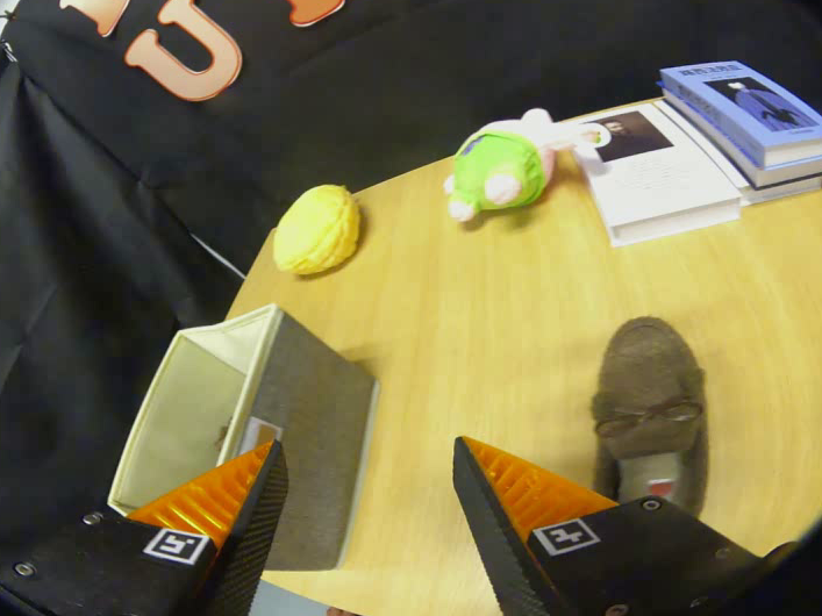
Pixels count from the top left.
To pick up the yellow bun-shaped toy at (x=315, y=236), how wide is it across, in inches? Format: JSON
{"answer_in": 5.1}

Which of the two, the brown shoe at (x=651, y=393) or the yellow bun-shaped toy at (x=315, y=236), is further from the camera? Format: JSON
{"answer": "yellow bun-shaped toy"}

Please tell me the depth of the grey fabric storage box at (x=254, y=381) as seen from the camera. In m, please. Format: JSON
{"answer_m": 0.257}

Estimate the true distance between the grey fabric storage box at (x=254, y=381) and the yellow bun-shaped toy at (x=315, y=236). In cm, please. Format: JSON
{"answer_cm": 35.4}

